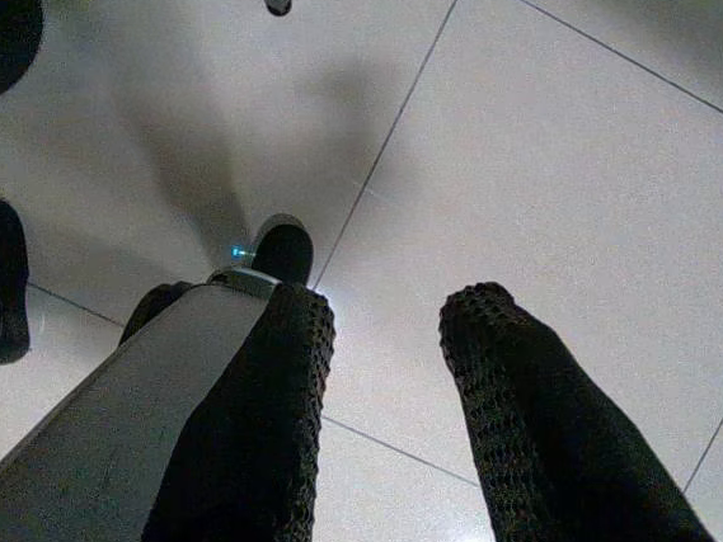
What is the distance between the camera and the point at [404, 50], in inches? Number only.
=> 22.4
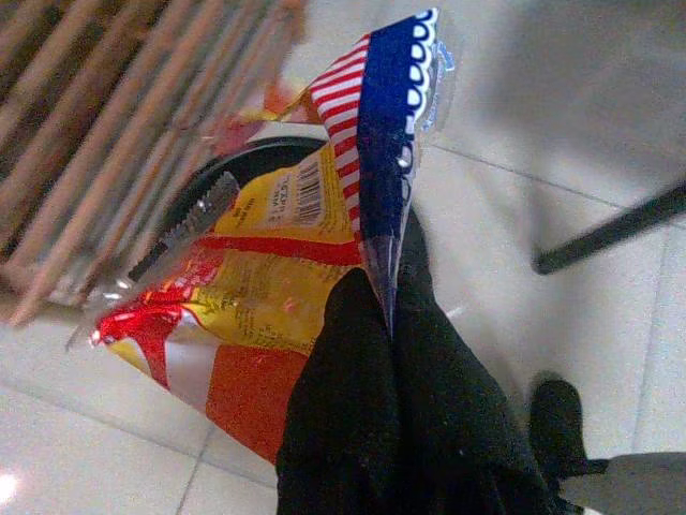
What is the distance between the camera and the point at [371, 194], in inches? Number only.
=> 3.4
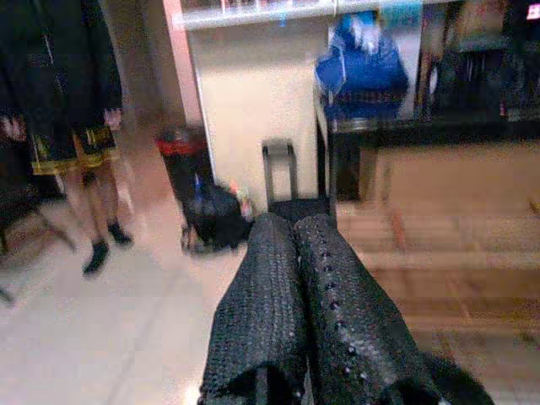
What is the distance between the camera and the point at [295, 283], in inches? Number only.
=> 2.7
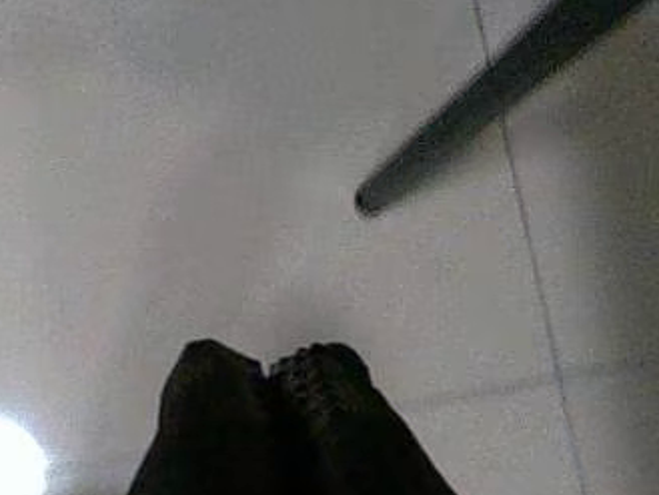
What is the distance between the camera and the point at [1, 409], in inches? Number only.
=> 23.7
